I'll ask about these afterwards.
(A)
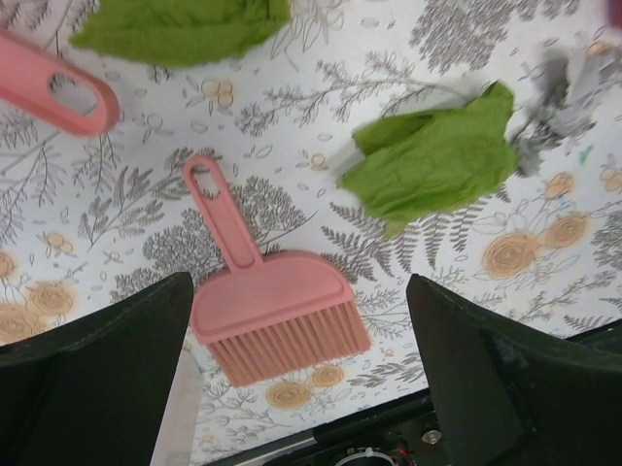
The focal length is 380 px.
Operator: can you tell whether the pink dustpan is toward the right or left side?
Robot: Left.
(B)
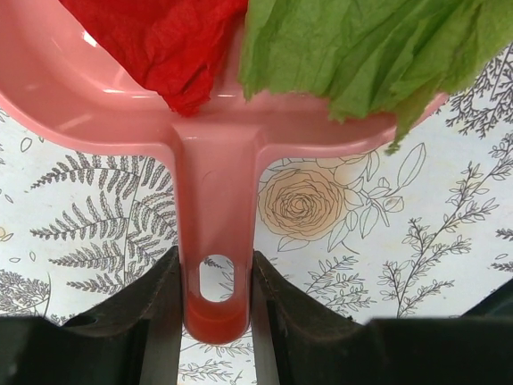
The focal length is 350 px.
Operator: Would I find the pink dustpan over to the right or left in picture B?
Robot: Left.
